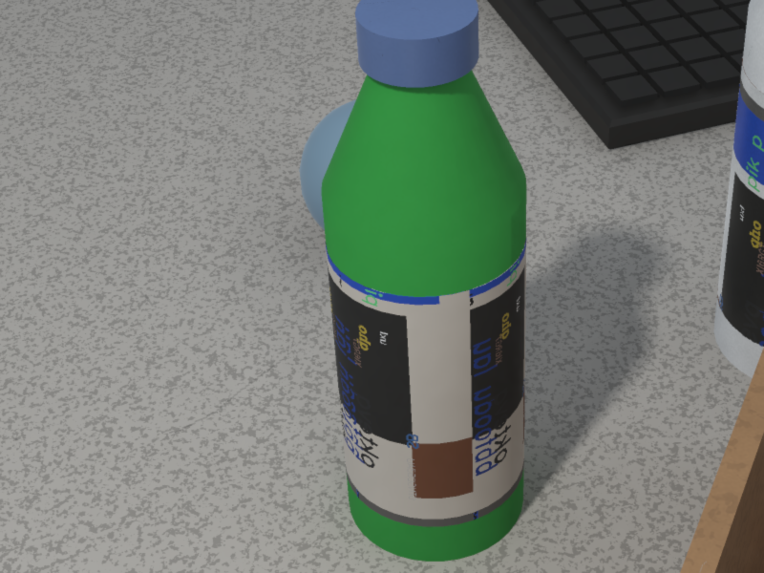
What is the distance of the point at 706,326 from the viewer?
536 millimetres

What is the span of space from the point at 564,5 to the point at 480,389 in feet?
1.037

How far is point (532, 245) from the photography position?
578 mm

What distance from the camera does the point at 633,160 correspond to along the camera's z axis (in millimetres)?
619

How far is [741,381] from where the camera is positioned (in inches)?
20.19

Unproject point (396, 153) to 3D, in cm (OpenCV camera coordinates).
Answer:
(0.4, -3.3, 38.0)

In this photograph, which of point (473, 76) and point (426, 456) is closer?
point (473, 76)

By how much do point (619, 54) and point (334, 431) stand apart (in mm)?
239

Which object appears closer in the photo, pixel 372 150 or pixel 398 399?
pixel 372 150

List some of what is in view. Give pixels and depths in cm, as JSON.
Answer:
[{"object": "bottle", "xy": [428, 288], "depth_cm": 39.4}]

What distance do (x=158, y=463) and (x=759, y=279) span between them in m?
0.201

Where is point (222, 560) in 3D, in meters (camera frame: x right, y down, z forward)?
(-0.048, 0.082, 0.462)

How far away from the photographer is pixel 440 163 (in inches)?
14.96

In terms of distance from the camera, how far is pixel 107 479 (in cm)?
49.1

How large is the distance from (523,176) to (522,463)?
3.94 inches

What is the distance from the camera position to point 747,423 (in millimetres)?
324

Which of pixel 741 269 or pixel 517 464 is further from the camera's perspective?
pixel 741 269

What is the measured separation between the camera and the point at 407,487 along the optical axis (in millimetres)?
439
